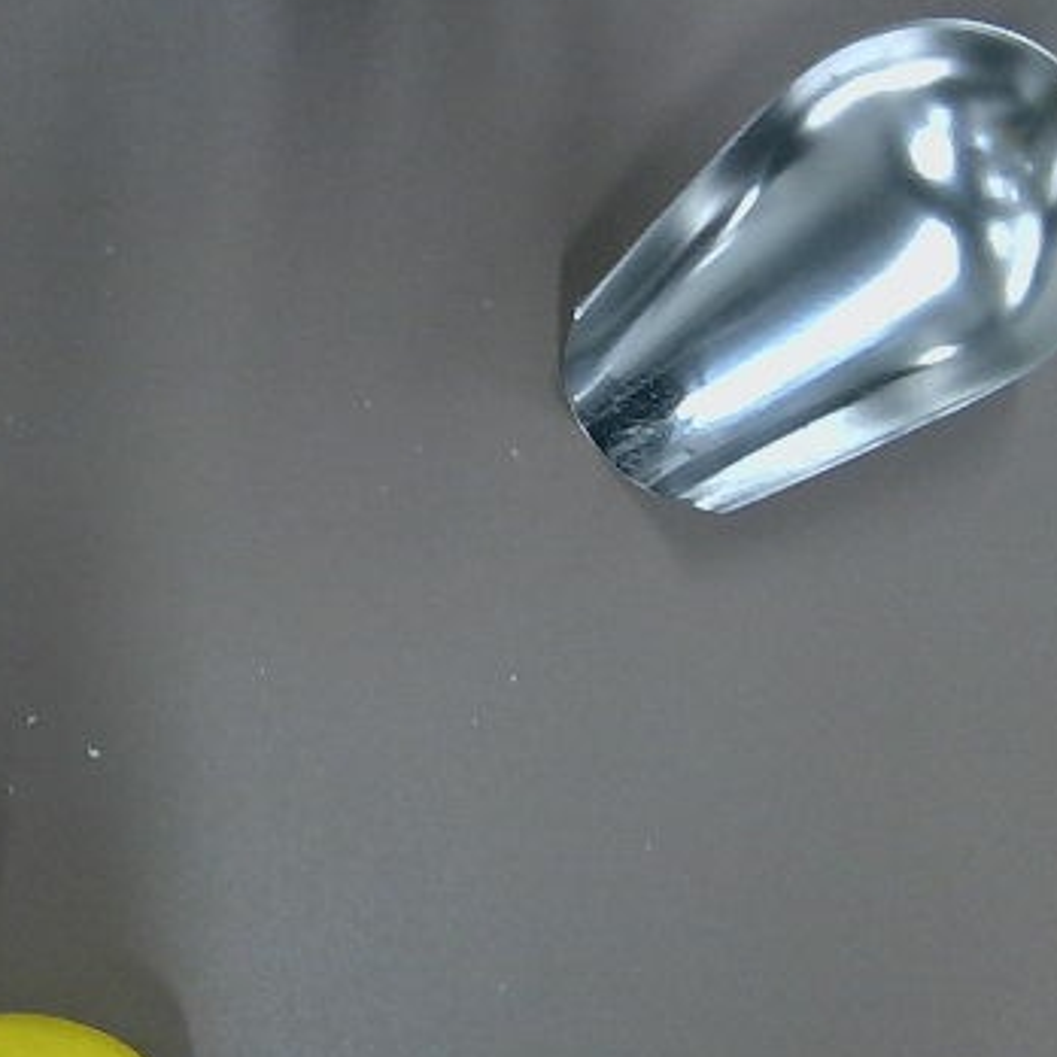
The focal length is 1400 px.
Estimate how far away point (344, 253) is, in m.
0.392
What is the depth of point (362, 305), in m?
0.392
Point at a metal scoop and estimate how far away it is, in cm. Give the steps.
Position in the image: (906, 232)
Opposite edges: (889, 32), (1049, 352)
Size in pixels = √((1049 - 889)² + (352 - 32)²) = 358 px
True size ≈ 9.3 cm
Distance = focal length · true size / size in pixels = 1400 · 9.3 / 358 = 36.4 cm
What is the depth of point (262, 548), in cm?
39.2
